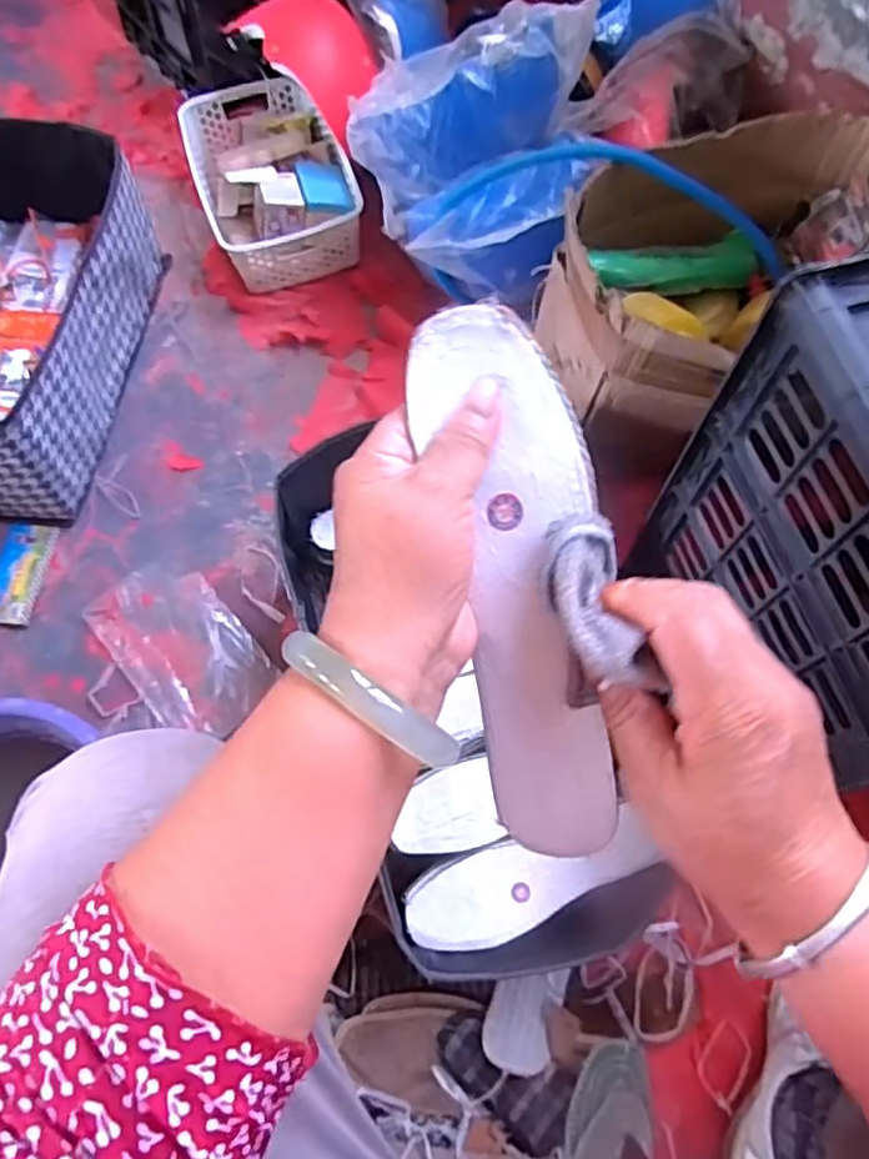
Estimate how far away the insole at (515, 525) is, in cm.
30.0
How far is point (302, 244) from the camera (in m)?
1.006
